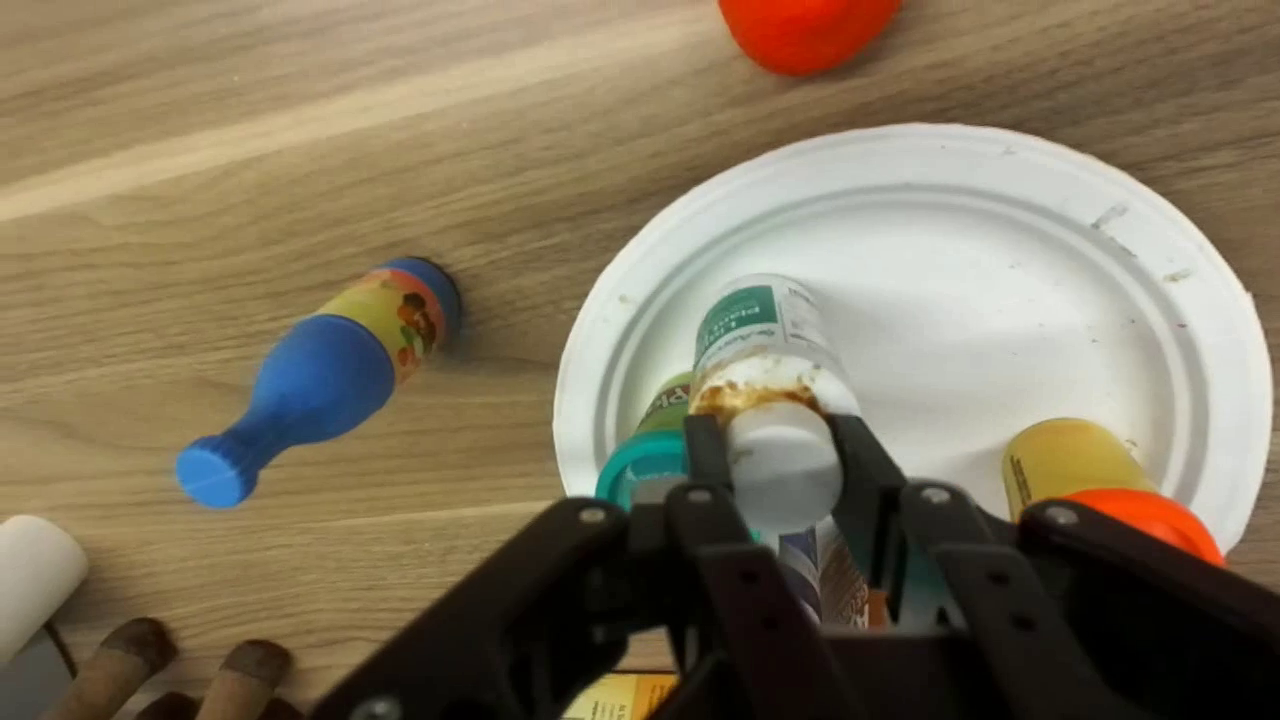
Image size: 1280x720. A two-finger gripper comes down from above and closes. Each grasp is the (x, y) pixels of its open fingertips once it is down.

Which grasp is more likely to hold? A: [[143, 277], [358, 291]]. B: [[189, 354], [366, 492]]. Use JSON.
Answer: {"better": "B", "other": "misses"}

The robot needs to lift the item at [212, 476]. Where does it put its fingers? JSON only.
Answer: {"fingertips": [[232, 340], [354, 474]]}

